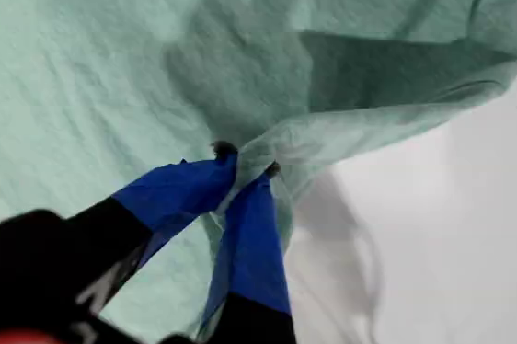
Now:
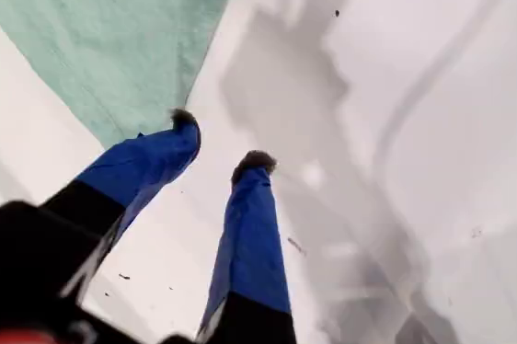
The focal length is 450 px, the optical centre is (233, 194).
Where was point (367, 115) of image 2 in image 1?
[314, 229]
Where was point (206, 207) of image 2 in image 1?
[169, 292]
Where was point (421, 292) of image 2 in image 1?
out of view
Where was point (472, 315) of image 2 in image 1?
out of view
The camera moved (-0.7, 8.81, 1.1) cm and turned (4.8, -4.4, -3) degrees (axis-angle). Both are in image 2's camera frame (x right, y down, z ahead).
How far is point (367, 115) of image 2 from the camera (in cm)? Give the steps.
In image 1: (314, 229)
Lens distortion: small
Without the rotation = (314, 229) rotated by (-4.8, 4.4, 3) degrees = (348, 273)
Disparity in y = 273 − 115 = 158 px
Pixels from centre = 273 − 194 = 79 px
Depth = (focal length × move down − pixels from centre × move ahead) / disparity = (450 × 8.81 − 79 × 1.1) / 158 = (3964.5 − 86.9) / 158 = 3877.6 / 158 = 24.5 cm
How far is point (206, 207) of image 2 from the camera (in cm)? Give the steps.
In image 1: (169, 292)
Lens distortion: small
Without the rotation = (169, 292) rotated by (-4.8, 4.4, 3) degrees = (197, 329)
Disparity in y = 329 − 207 = 122 px
Pixels from centre = 329 − 194 = 135 px
Depth = (focal length × move down − pixels from centre × move ahead) / disparity = (450 × 8.81 − 135 × 1.1) / 122 = (3964.5 − 148.5) / 122 = 3816 / 122 = 31.3 cm
